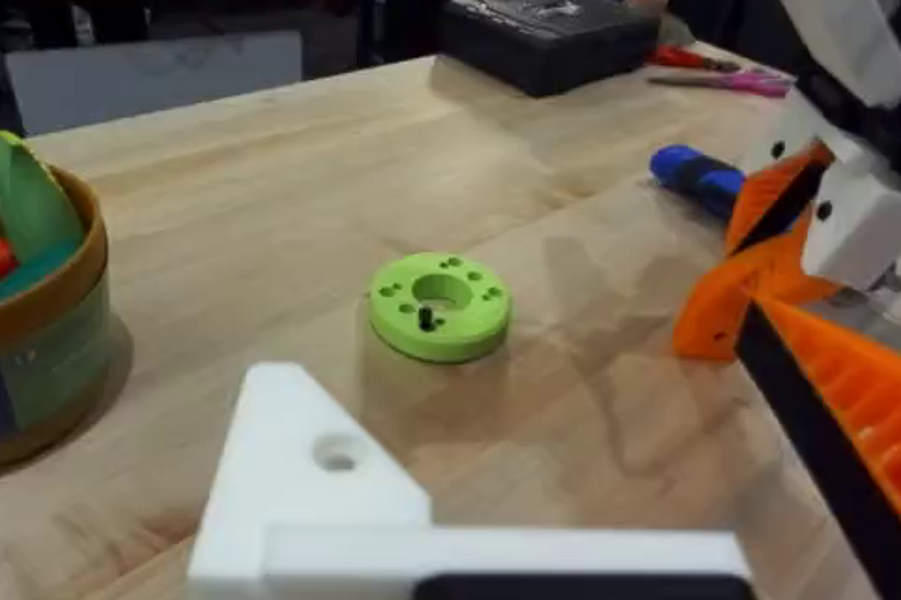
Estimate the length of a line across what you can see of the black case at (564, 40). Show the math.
Real size ≈ 26.9 cm
Opposite edges: (440, 40), (657, 40)
Size in the image = 657 - 440 = 217 px
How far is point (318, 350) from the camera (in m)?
0.403
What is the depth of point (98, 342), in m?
0.327
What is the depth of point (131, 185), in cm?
51.8
